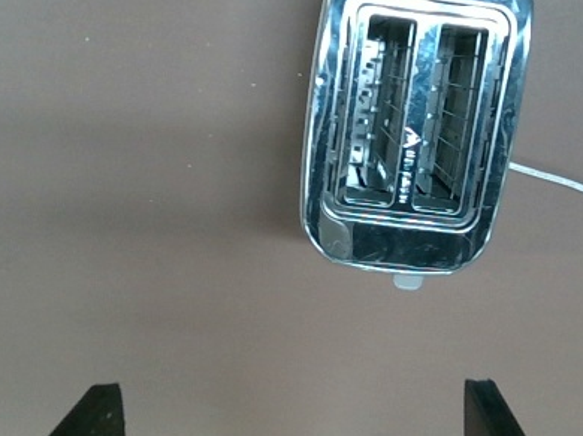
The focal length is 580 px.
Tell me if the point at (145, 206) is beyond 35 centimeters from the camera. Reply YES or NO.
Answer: YES
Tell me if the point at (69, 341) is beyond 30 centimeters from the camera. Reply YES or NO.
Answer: YES
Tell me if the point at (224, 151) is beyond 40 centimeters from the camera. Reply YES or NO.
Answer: YES
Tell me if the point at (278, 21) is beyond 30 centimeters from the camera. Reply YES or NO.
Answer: YES
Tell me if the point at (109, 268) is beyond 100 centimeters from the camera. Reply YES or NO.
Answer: NO
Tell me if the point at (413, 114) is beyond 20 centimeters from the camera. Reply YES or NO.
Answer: YES
